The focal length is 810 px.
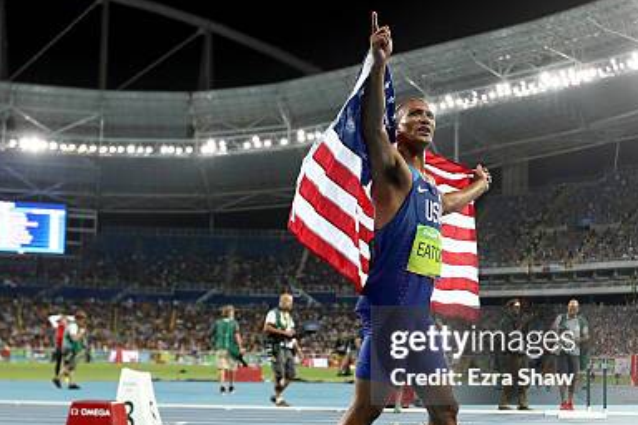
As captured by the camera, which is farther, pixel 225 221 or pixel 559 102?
pixel 225 221

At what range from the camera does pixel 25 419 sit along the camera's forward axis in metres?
11.4

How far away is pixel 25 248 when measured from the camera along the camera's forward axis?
41.0 m

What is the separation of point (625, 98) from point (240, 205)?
2331 cm

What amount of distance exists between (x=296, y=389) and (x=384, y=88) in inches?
773

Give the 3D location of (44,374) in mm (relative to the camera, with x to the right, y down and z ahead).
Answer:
(-9724, 5724, 28129)

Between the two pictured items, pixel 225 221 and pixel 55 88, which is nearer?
pixel 55 88

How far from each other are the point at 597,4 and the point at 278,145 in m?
14.3

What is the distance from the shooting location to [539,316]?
59.3 feet

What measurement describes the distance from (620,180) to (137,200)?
2637 centimetres

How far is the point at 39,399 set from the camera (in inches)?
628

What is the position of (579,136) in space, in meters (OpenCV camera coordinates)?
(11.10, -3.22, 35.51)

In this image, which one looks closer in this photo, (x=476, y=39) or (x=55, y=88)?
(x=476, y=39)

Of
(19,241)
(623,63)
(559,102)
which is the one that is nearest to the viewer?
(623,63)

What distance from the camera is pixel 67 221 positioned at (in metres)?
45.1

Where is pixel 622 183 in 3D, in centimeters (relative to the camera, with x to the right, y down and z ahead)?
(1568, -149, 4303)

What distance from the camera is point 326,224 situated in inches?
224

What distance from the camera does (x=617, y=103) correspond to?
107 ft

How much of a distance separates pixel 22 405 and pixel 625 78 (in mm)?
25186

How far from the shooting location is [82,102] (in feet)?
117

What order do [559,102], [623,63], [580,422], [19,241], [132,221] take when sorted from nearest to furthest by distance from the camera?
[580,422], [623,63], [559,102], [19,241], [132,221]

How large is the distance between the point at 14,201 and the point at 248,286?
49.8ft

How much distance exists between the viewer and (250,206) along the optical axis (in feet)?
156
